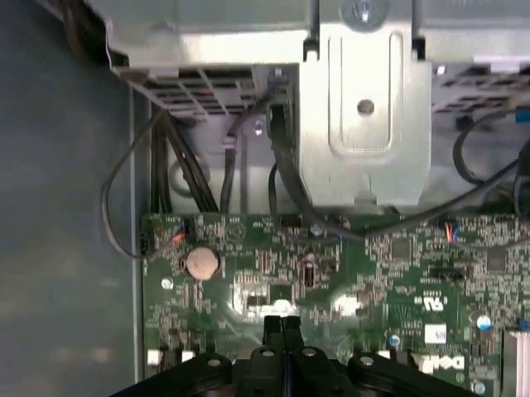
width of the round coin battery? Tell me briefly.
Looks like 0.020m.
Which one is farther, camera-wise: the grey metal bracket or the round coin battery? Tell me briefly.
The round coin battery lies farther out.
